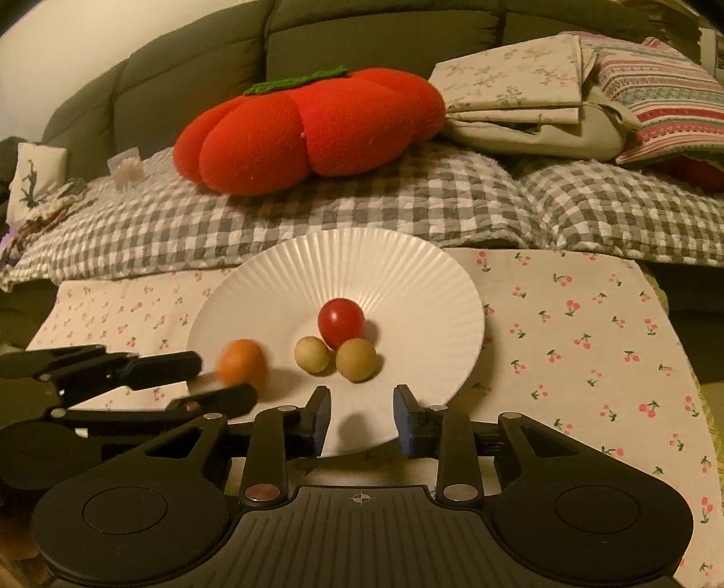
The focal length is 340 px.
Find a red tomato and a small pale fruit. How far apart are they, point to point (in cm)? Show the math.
Red tomato: pixel (340, 319), depth ≈ 23.3 cm
Small pale fruit: pixel (312, 356), depth ≈ 23.0 cm
Difference in the image plane ≈ 3.1 cm
Depth difference = 23.3 - 23.0 = 0.3 cm
Distance = √(difference in the image plane² + depth difference²) = √(3.1² + 0.3²) = 3.1 cm
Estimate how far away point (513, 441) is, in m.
0.073
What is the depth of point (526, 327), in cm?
24.4
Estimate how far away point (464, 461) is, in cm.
6.8
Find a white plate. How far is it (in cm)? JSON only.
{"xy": [421, 305], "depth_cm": 24.9}
